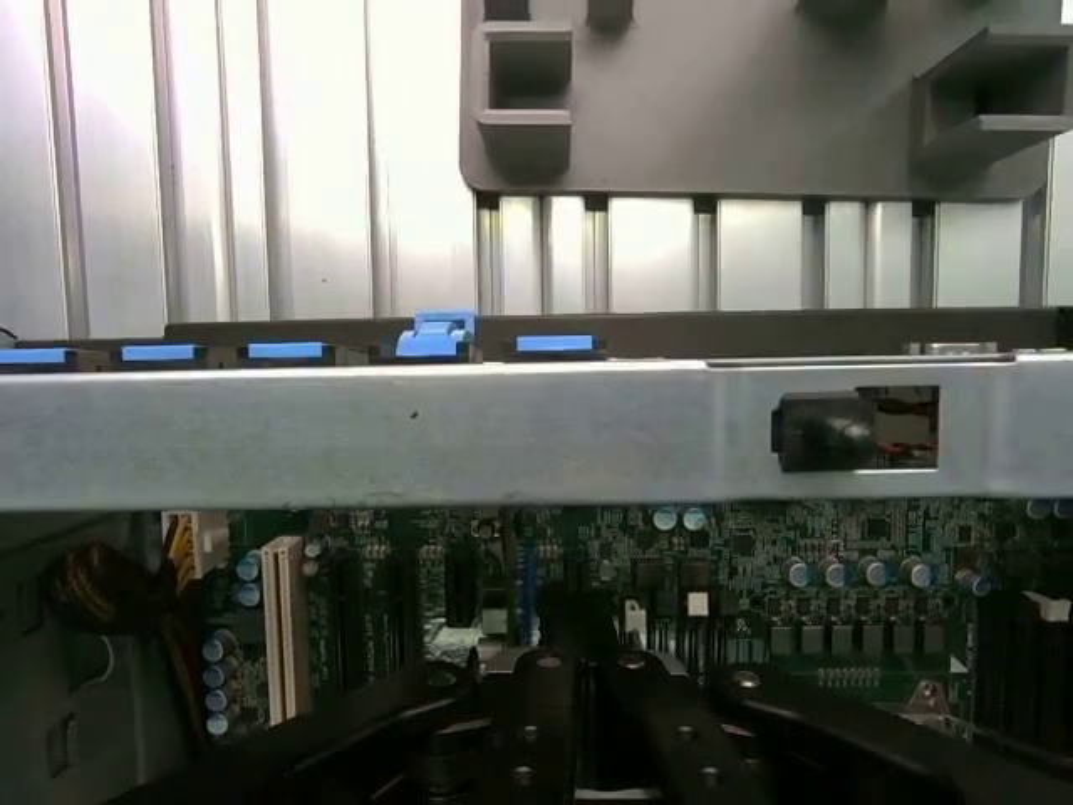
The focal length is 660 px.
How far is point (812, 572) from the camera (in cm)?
22.6
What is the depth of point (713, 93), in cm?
23.1
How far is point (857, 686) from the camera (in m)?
0.230
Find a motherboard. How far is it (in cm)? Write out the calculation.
Location: (850, 594)
Edges: (207, 626), (977, 611)
Size in pixels = √((977 − 207)² + (626 − 611)²) = 770 px
Physical size ≈ 27.3 cm
Distance from the camera = focal length × physical size / size in pixels = 660 × 27.3 / 770 = 23.4 cm
